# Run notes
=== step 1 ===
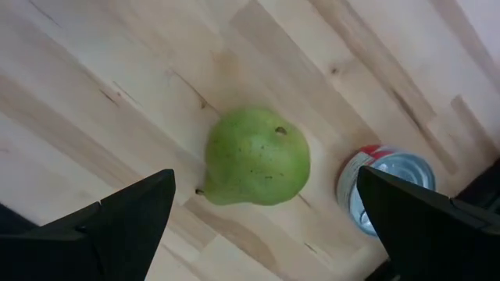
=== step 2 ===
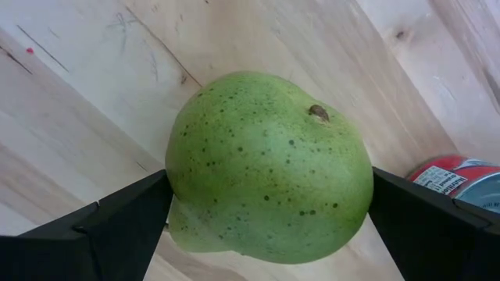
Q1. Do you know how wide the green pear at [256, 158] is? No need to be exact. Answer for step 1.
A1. My estimate is 79 mm.

